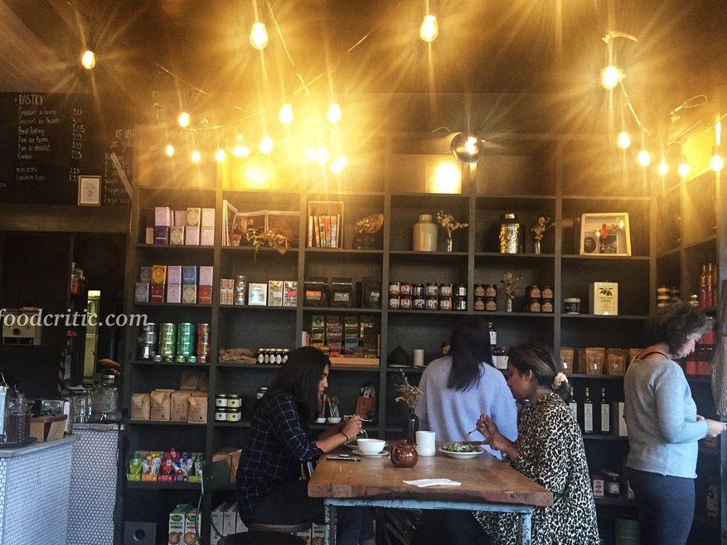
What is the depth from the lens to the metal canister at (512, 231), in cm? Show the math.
Edge pixels: (510, 212), (510, 254)
Actual size across the line of sight ≈ 29.6 cm
Size in pixels = 254 - 212 = 42 px
Focal length ≈ 680 px
Depth = focal length * actual size / size in pixels = 680 * 29.6 / 42 = 479.2 cm
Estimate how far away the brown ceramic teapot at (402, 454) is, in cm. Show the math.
Edge pixels: (389, 456), (418, 456)
Actual size across the line of sight ≈ 11.2 cm
Size in pixels = 418 - 389 = 29 px
Depth = focal length * actual size / size in pixels = 680 * 11.2 / 29 = 262.6 cm
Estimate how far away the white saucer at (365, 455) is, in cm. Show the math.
Edge pixels: (352, 453), (389, 454)
Actual size across the line of sight ≈ 16.3 cm
Size in pixels = sqrt((389 - 352)^2 + (454 - 453)^2) = 37 px
Depth = focal length * actual size / size in pixels = 680 * 16.3 / 37 = 299.6 cm
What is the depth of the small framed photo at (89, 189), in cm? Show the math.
Edge pixels: (89, 175), (89, 206)
Actual size across the line of sight ≈ 24.8 cm
Size in pixels = 206 - 175 = 31 px
Depth = focal length * actual size / size in pixels = 680 * 24.8 / 31 = 544.0 cm
